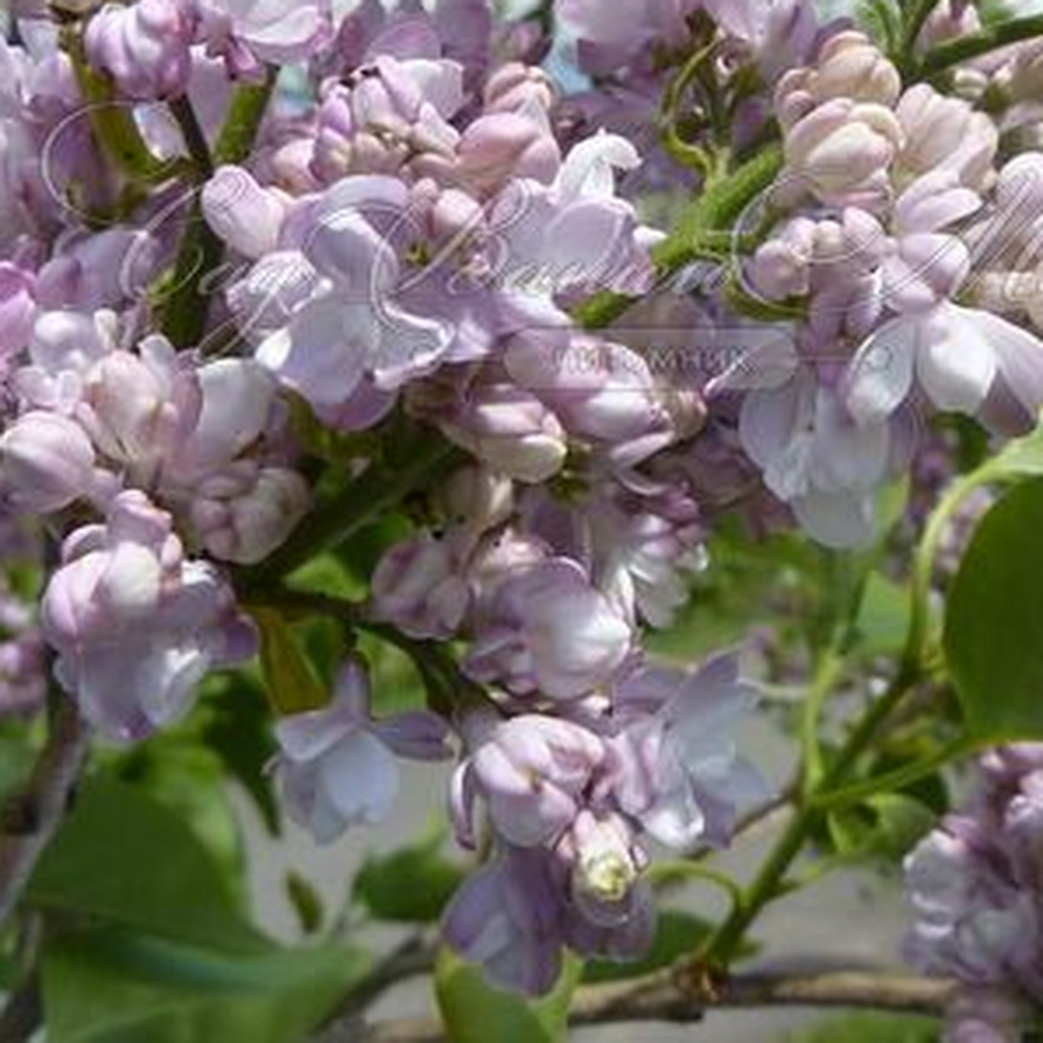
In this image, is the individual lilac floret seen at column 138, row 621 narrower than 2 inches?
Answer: Yes.
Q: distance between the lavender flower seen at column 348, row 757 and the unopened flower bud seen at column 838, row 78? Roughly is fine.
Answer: 3 inches.
